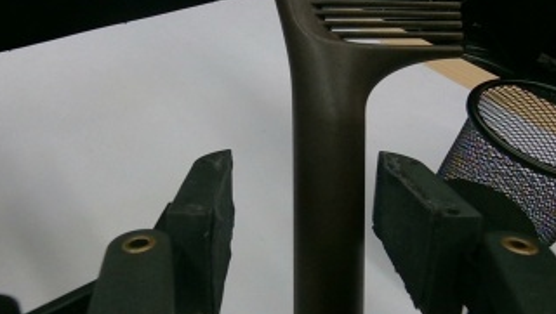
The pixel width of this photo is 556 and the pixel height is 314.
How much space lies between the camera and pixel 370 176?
30.8 cm

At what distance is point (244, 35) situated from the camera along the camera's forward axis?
18.00 inches

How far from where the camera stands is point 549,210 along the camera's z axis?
200 millimetres

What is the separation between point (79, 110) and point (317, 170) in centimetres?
31.3

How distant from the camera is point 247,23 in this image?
480 mm

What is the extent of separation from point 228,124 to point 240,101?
36mm

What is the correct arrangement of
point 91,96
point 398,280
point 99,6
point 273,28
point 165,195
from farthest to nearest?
point 99,6
point 273,28
point 91,96
point 165,195
point 398,280

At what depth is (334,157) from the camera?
8.3cm

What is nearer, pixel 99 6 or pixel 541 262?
pixel 541 262

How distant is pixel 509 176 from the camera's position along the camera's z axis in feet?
0.645

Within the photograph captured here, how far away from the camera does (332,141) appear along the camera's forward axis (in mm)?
82

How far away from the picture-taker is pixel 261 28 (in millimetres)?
473

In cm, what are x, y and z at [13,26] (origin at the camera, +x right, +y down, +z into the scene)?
(-49.5, -24.4, 69.2)

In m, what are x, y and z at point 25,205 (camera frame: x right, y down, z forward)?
(-0.175, 0.034, 0.257)

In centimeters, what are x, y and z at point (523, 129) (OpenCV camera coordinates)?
(16.1, -1.8, 24.8)

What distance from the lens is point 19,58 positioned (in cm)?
38.1

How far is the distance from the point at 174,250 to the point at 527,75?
6.024 ft

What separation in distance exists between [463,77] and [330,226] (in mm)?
451

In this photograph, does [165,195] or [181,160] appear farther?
[181,160]

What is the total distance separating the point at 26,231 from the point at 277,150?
18.8 centimetres

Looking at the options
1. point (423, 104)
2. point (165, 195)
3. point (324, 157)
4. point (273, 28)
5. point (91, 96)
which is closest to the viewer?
point (324, 157)

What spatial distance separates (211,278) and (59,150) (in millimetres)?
275

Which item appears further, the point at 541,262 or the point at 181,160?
the point at 181,160
